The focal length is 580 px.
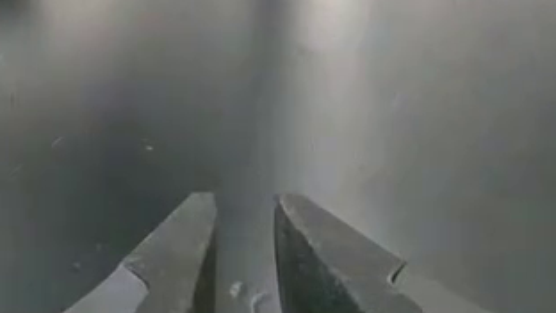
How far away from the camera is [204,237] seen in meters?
0.08

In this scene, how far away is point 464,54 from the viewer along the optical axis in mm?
240

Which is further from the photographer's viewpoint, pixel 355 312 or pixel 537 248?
pixel 537 248

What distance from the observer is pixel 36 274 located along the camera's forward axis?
18.1 cm

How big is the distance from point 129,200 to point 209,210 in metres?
0.11

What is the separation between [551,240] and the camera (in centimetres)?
19.0

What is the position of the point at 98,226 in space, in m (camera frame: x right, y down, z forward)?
(-0.061, 0.024, 0.192)

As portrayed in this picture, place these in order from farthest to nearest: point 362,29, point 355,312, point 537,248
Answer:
1. point 362,29
2. point 537,248
3. point 355,312

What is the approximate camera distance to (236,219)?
0.635 ft

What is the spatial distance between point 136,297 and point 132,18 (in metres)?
0.21

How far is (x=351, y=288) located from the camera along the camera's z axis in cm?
7.2

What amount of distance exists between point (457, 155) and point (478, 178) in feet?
0.04

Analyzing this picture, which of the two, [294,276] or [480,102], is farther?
[480,102]

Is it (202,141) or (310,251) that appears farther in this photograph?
(202,141)

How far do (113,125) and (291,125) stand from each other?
0.07 metres

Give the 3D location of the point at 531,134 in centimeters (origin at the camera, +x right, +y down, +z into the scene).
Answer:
(8.8, -0.8, 21.5)

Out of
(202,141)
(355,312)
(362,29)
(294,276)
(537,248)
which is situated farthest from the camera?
(362,29)

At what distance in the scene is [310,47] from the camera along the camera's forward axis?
24.4cm

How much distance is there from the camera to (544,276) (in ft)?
0.60

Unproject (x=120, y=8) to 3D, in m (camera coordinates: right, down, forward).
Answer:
(-0.075, -0.070, 0.262)

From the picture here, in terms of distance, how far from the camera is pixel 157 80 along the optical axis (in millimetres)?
233

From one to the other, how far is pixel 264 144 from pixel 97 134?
2.55 inches

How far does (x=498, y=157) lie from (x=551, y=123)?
2.7cm
